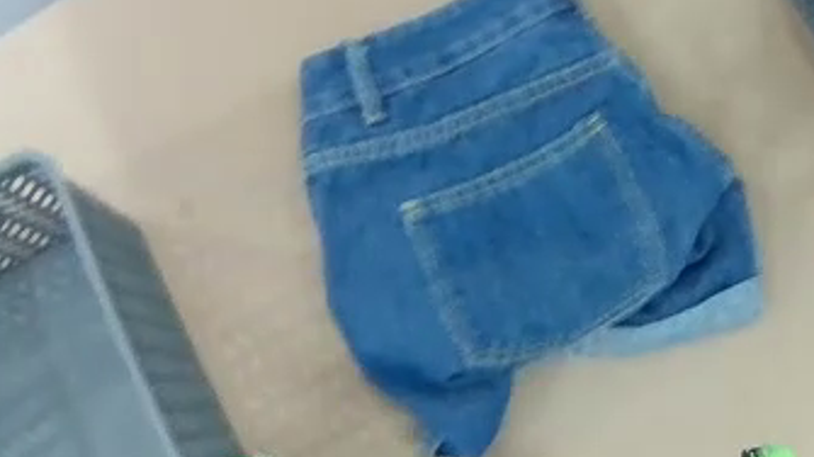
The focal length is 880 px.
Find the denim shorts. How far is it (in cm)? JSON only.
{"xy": [516, 210], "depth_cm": 50.2}
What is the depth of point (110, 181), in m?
0.547
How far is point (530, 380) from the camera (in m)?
0.518
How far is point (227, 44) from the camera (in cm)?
56.3
